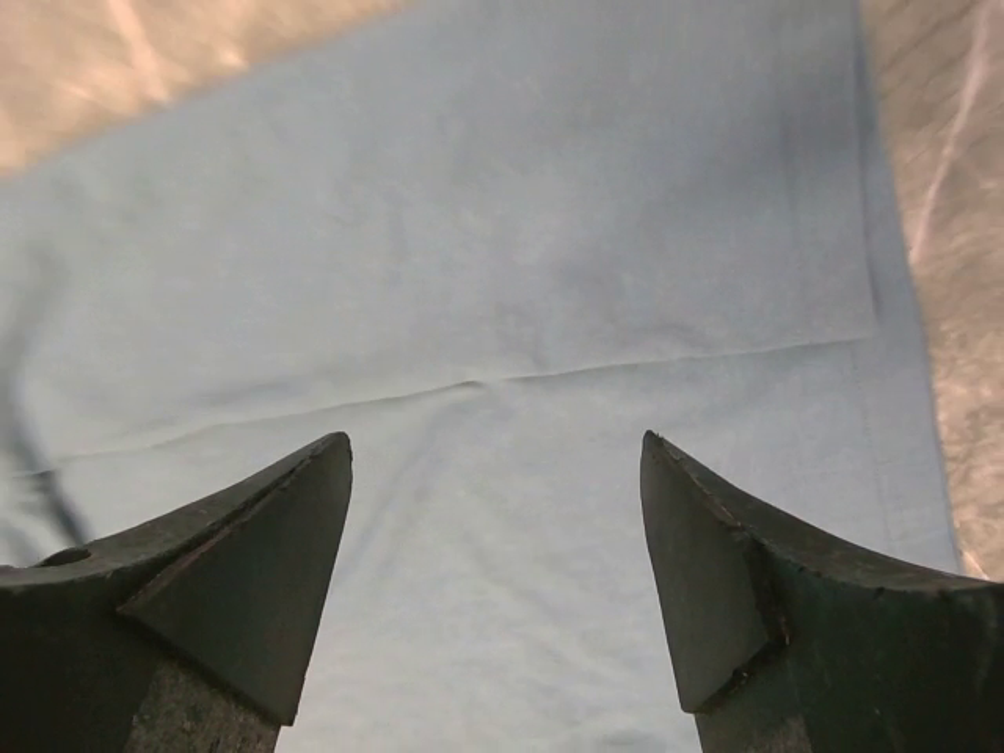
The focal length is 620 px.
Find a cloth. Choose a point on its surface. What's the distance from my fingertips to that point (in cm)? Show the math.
Where the fingertips would meet: pixel (492, 450), depth ~ 14.9 cm
Cloth: pixel (487, 239), depth ~ 24.2 cm
Ahead = object depth - fingertip depth = 24.2 - 14.9 = 9.3 cm
Right of the fingertips ~ -0.5 cm
Down from the fingertips ~ -7.1 cm
Distance = sqrt(ahead**2 + right**2 + down**2) = sqrt(9.3**2 + (-0.5)**2 + (-7.1)**2) = 11.7 cm
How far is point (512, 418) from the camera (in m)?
0.27
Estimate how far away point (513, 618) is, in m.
0.30
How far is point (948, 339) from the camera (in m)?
0.23
